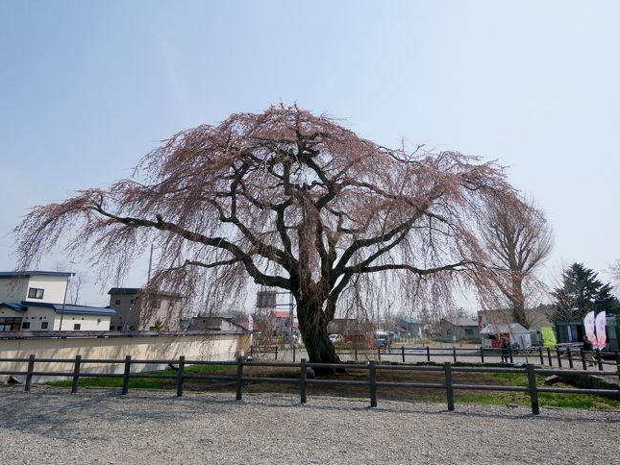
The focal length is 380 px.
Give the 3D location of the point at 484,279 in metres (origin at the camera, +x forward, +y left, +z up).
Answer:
(8.42, -3.84, -1.02)

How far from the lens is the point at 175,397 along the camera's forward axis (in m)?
8.45

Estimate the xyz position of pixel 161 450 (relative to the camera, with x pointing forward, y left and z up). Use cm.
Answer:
(489, 189, -277)

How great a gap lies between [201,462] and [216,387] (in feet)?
20.2

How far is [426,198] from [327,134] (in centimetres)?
287

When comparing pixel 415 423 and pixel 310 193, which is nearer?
pixel 415 423

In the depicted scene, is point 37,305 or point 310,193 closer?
point 310,193

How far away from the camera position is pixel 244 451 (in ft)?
15.9

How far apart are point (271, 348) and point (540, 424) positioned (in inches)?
236

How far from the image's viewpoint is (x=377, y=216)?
29.4 ft

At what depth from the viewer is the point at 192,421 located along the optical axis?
636 centimetres

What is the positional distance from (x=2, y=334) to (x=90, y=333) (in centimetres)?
307

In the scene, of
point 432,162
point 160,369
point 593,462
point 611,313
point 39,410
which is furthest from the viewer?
point 611,313

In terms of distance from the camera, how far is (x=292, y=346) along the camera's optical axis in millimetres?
16887

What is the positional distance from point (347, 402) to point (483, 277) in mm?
3989

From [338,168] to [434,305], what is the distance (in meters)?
4.09

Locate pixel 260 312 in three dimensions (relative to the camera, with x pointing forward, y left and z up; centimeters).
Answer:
(851, 111, -177)

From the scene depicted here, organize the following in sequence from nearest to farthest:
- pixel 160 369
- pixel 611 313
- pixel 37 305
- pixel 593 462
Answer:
pixel 593 462 < pixel 160 369 < pixel 37 305 < pixel 611 313

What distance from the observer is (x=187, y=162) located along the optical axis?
28.5ft

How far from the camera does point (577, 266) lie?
37.1 metres

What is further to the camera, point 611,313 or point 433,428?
point 611,313

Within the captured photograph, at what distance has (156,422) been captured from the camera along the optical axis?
6266mm

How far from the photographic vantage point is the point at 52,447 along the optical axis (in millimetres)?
4971
